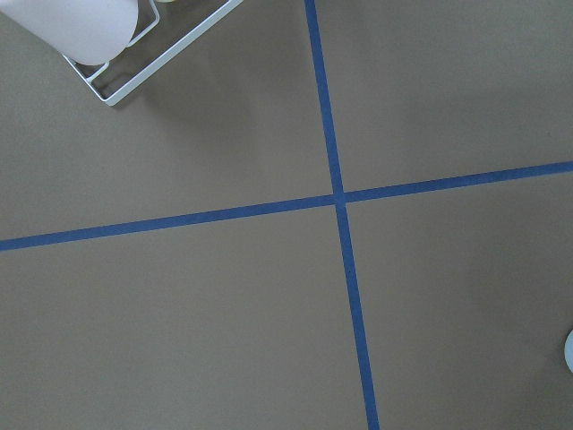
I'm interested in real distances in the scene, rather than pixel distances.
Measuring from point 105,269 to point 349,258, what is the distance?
23.2cm

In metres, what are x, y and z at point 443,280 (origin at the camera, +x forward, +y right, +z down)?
(0.386, 0.145, 0.059)

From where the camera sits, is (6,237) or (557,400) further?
(6,237)

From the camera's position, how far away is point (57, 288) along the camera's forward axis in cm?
39.7

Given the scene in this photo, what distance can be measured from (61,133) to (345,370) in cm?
35.4

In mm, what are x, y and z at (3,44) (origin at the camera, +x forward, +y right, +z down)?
(415, -285, -174)

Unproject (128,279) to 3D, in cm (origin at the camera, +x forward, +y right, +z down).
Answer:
(39.6, -15.0, 5.9)

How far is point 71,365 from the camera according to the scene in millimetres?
392

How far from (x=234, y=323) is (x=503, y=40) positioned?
37.4 centimetres

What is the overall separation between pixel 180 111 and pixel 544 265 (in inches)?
14.69

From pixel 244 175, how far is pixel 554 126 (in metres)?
0.30

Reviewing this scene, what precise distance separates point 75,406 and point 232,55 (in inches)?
14.42

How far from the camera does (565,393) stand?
0.38 metres

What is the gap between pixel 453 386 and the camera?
0.38 meters

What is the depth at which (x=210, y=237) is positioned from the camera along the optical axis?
0.40 m

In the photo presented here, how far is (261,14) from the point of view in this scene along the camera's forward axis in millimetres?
409

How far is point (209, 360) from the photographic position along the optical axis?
0.39 meters

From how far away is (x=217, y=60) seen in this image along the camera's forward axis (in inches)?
16.00

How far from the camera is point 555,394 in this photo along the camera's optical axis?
0.38 meters
